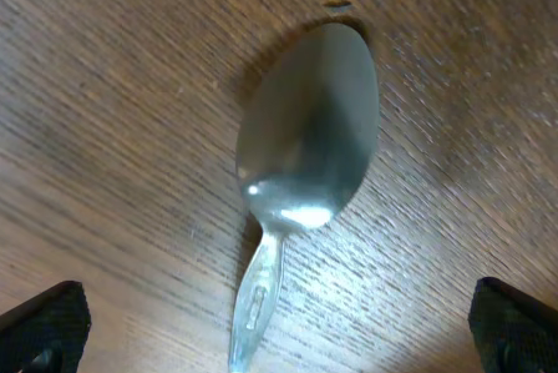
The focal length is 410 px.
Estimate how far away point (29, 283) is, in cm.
12.6
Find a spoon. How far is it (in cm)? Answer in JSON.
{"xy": [310, 121], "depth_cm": 8.0}
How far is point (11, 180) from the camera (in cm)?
10.5
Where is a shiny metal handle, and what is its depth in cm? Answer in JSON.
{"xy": [258, 293], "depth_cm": 11.3}
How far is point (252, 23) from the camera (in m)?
0.083
